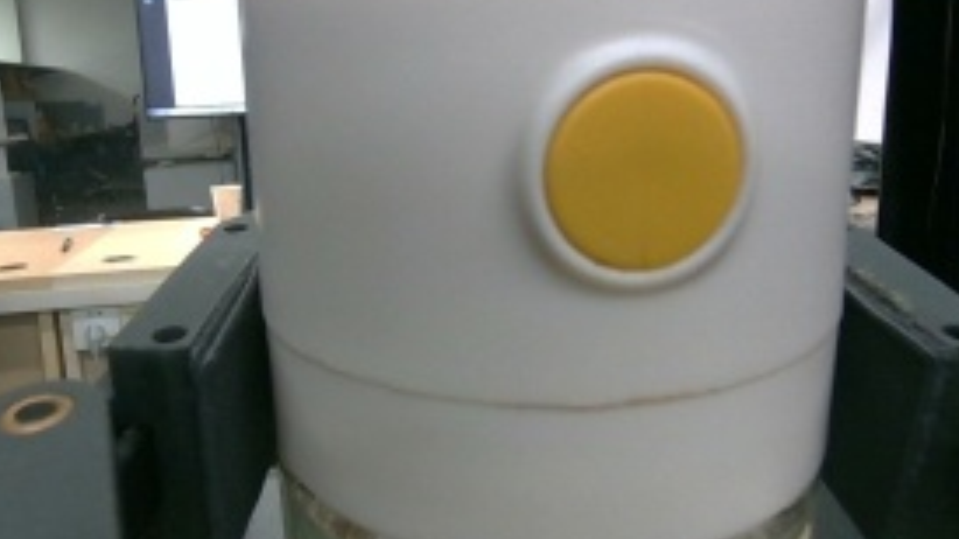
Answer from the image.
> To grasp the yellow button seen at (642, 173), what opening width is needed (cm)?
approximately 1.5 centimetres
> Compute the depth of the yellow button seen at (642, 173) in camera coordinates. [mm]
approximately 53 millimetres
